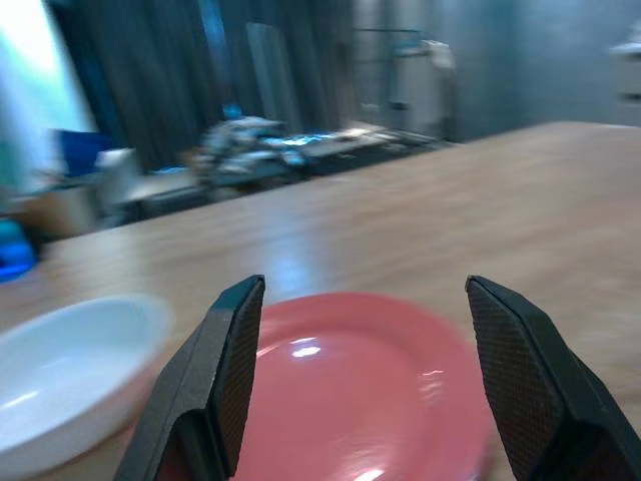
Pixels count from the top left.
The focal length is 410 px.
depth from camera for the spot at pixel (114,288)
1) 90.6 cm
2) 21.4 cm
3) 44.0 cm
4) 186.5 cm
3
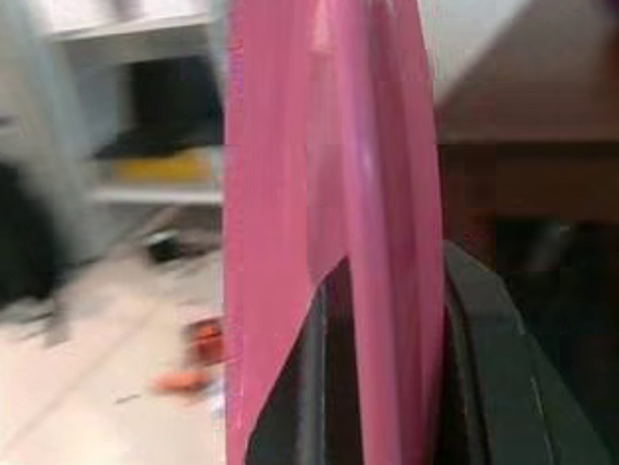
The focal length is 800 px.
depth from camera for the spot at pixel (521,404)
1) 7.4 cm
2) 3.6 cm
1
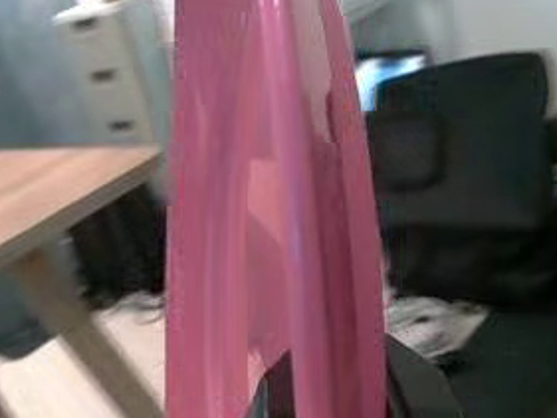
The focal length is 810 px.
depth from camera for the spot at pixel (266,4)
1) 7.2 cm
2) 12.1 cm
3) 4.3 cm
1
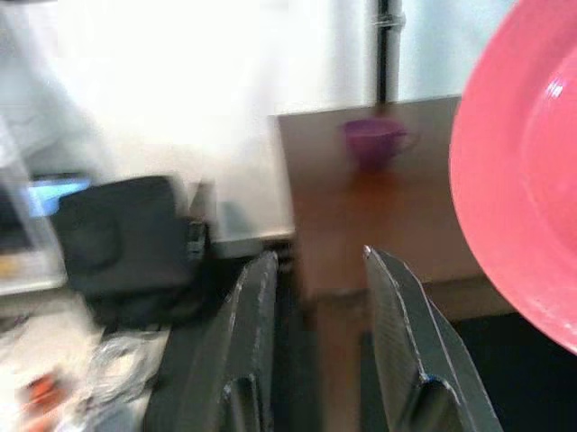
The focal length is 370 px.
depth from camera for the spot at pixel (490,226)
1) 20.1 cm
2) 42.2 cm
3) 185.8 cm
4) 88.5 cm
1
